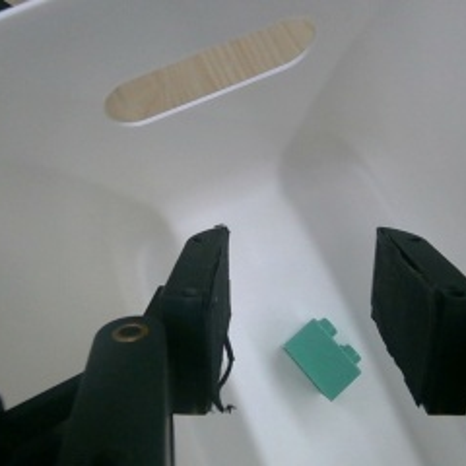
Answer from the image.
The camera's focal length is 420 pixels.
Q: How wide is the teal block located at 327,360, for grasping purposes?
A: 2.0 centimeters
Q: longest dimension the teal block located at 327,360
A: 3.0 centimeters
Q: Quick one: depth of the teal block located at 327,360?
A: 18.4 centimeters
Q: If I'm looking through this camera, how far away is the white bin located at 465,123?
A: 16.5 centimeters
